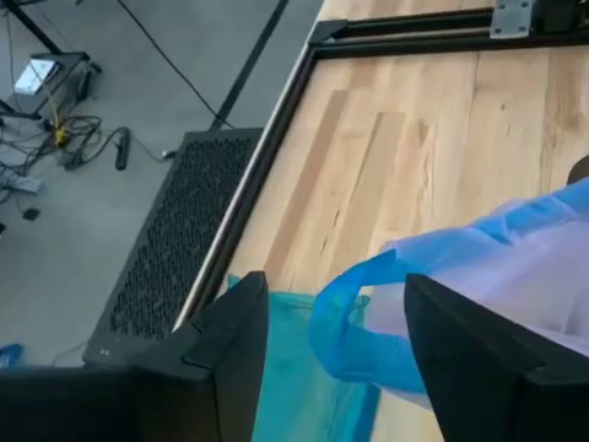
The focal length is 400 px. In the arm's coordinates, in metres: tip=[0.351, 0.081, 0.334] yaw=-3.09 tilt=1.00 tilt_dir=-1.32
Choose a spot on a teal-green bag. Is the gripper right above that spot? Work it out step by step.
Teal-green bag: at (297, 381)
Where the gripper would land: below the picture
Error right in the picture ≈ -0.117 m
Error up in the picture ≈ 0.059 m
Picture right, in the arm's axes = (cos(yaw), sin(yaw)) = (cos(-3.09), sin(-3.09)) = (-0.999, -0.052)
Picture up, in the arm's axes = (-sin(yaw), cos(yaw)) = (0.052, -0.999)
Move = error right × picture right + error up × picture up = -0.117 × (-0.999, -0.052) + 0.059 × (0.052, -0.999) = (0.120, -0.053) m
Goal = tip + move = (0.351, 0.081) + (0.120, -0.053) = (0.471, 0.028) m
Distance to move = √(0.120² + (-0.053)²) = 0.131 m
Lined up (within 0.02 m)? 0.131 ≥ 0.02, so no
